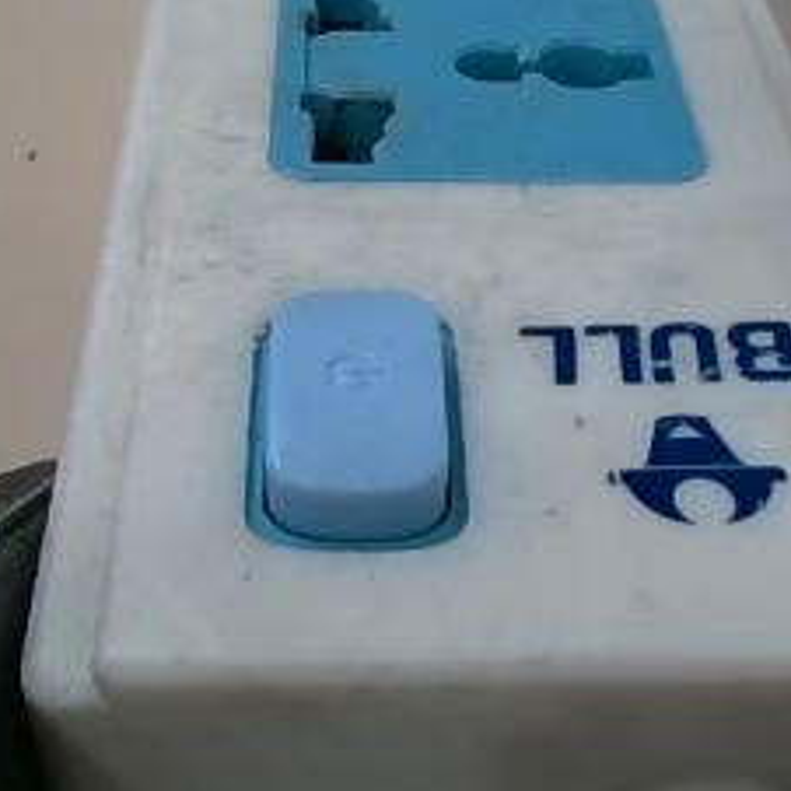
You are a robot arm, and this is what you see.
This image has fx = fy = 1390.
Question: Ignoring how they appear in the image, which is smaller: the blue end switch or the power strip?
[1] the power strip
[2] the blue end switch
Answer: 2

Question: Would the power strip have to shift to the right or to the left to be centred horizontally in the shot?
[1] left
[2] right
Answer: 1

